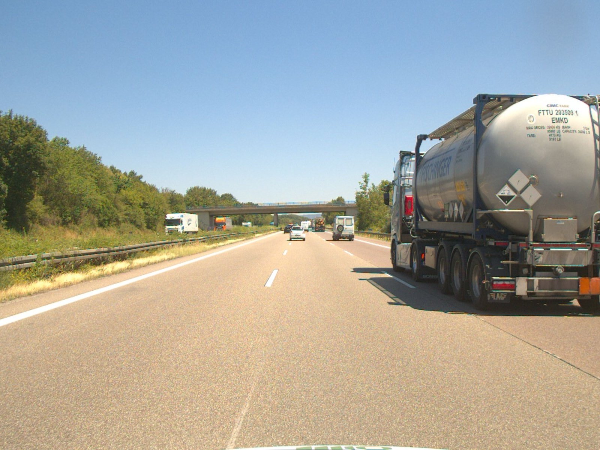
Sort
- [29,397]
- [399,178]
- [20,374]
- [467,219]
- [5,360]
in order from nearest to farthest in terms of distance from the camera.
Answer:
[29,397]
[20,374]
[5,360]
[467,219]
[399,178]

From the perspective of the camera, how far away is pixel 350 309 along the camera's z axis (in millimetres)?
11499

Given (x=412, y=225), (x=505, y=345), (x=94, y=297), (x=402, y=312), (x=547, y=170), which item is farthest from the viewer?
(x=412, y=225)

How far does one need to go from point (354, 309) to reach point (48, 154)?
205 ft

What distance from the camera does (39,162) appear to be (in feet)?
206

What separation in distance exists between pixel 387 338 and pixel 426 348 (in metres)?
0.83

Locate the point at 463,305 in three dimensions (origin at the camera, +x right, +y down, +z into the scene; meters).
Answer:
(3.27, 1.55, 12.09)

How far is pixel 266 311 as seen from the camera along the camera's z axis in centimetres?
1115

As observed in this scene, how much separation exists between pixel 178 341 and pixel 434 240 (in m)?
13.0

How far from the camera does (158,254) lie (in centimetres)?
3049

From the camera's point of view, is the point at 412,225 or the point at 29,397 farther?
the point at 412,225

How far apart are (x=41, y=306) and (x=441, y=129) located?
1021cm

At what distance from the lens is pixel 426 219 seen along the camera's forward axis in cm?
1626

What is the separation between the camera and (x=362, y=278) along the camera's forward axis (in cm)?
1857

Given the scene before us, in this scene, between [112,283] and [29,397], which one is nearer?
[29,397]

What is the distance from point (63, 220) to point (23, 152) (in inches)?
732

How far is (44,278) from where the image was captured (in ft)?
55.3

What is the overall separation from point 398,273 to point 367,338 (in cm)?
1191

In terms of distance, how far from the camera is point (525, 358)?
7236mm

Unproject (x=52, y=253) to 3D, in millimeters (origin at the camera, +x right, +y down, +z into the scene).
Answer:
(-7232, 799, 17861)

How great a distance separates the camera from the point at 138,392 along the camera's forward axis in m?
5.68

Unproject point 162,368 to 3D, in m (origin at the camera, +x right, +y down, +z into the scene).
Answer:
(-1.50, 1.50, 6.68)

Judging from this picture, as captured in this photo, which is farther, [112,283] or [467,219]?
[112,283]
